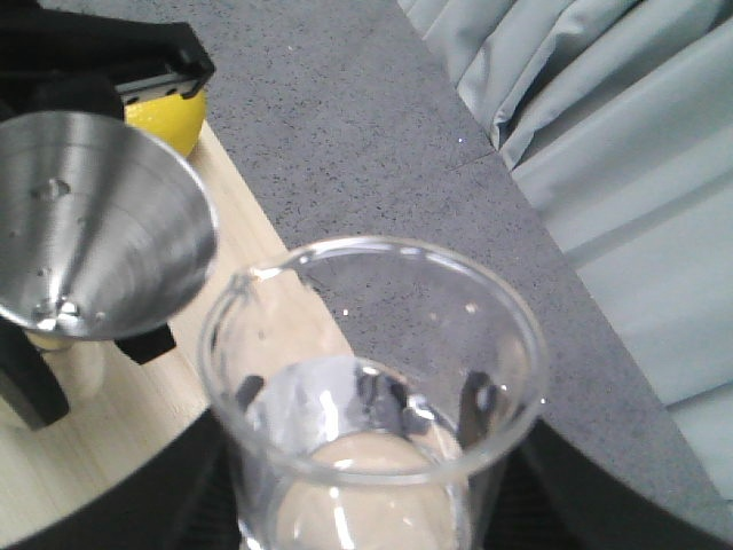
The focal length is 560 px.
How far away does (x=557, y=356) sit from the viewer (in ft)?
1.73

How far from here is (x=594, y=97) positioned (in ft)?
1.74

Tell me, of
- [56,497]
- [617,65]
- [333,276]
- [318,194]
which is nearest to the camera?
[333,276]

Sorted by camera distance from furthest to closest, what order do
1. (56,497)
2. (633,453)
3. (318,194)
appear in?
(633,453) > (318,194) > (56,497)

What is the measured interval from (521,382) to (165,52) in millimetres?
151

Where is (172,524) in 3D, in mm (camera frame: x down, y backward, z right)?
(31, -66, -23)

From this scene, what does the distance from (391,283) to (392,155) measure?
0.40 metres

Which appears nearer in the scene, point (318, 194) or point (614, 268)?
point (318, 194)

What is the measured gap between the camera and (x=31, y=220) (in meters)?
0.12

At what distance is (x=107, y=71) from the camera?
0.17 m

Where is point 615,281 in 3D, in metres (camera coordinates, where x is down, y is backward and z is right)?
(0.020, -0.609, 0.264)

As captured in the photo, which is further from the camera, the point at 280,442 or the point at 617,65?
the point at 617,65

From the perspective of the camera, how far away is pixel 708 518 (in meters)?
0.56

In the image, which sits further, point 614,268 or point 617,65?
point 614,268

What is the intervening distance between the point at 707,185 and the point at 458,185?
0.757 feet

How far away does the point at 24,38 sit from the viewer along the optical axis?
137 mm

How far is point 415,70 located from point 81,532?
1.933 feet

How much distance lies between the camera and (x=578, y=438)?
0.49m

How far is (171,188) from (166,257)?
15 millimetres

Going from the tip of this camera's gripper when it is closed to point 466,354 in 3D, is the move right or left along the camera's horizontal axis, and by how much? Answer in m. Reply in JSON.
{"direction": "right", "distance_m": 0.018}

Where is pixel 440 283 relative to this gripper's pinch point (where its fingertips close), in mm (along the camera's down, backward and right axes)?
(-27, -2, 14)

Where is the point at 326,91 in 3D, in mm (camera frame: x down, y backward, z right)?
(-152, -499, -39)

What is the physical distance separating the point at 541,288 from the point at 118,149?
0.50 meters

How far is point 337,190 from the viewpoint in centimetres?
45.2

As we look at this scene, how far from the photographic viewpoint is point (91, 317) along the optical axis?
0.14 m

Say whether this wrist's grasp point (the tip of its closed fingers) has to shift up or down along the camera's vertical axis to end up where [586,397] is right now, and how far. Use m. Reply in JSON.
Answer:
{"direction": "down", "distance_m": 0.093}

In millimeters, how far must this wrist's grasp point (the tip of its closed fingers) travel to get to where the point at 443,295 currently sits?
29
